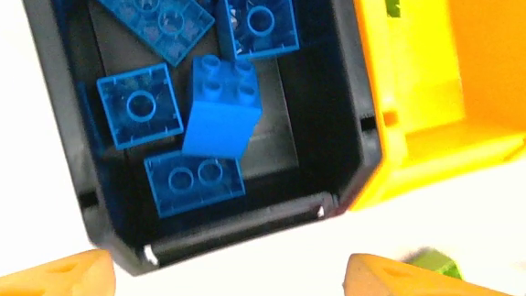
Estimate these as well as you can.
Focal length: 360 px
Q1. If the goal is to move the gripper away from the black rectangular plastic bin at (61, 90), is the correct sideways direction left or right?
A. left
B. right
A1. B

Q2. in the photo, which way should the gripper shift sideways to get out of the way of the blue studded plastic bricks at (139, 104)?
A. left
B. right
A2. B

Q3. If the gripper were moved 57mm forward, would its fingertips pass beyond the blue studded plastic bricks at (139, 104)?
A. No
B. Yes
A3. A

Q4. Moving 70mm along the pointing direction, do the gripper's fingertips undershoot the black rectangular plastic bin at (61, 90)?
A. Yes
B. No
A4. B

